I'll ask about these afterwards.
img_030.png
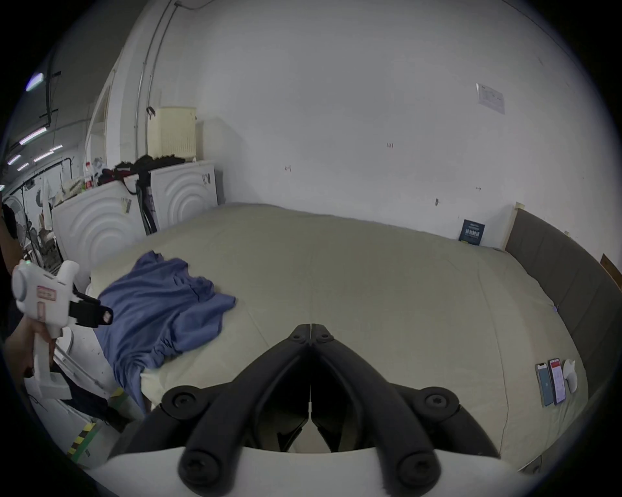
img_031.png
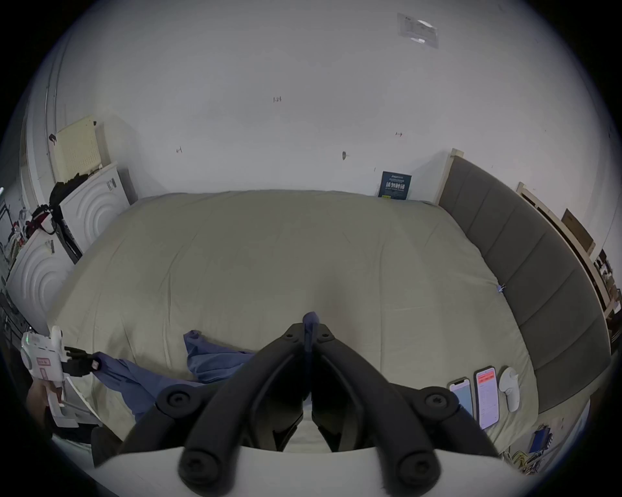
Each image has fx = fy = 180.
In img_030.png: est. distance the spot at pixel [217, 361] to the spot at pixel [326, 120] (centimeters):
122.5
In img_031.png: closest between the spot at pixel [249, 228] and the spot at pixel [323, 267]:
spot at pixel [323, 267]
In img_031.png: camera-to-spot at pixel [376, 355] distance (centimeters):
32.7
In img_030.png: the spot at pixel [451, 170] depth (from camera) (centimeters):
80.7
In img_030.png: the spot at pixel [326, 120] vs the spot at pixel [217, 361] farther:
spot at pixel [326, 120]
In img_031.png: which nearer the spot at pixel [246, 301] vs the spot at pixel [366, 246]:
spot at pixel [246, 301]
